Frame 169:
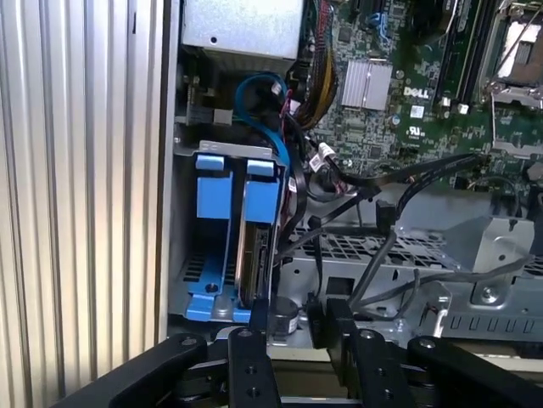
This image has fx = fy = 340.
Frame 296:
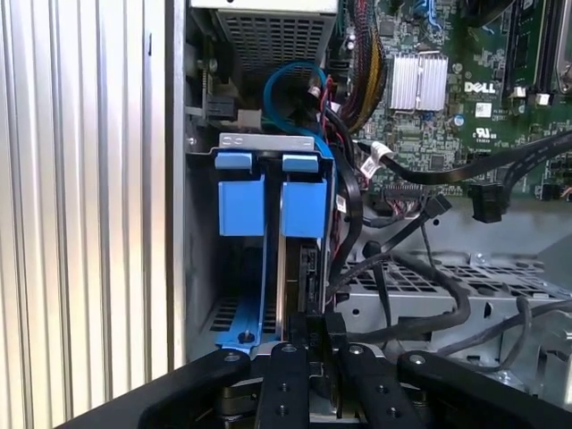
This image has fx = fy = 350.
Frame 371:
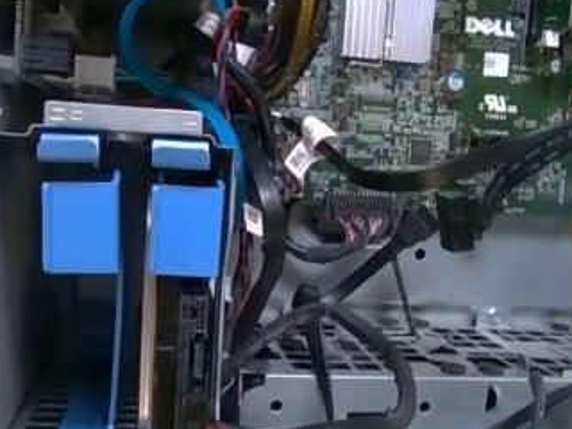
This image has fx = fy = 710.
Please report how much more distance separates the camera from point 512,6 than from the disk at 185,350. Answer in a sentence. My estimate is 0.145 m.
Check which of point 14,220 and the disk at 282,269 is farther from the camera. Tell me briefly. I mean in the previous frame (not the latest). Farther: point 14,220
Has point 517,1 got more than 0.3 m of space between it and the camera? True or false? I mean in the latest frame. true
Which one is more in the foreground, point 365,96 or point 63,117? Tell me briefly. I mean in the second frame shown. Should be point 365,96.
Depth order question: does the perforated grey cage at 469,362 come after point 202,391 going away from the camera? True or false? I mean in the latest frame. true
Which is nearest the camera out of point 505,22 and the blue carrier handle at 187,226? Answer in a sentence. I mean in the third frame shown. The blue carrier handle at 187,226 is the nearer one.
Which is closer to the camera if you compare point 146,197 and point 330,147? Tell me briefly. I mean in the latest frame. Point 146,197, it seems.
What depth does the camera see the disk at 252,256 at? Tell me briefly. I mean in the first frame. Around 0.229 m.
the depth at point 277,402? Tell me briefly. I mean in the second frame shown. Depth: 0.081 m.
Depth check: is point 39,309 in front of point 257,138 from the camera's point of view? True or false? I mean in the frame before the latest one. false
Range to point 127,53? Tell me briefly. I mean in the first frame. Roughly 0.325 m.
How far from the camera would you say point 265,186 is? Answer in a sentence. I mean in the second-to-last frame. I'd estimate 0.172 m.
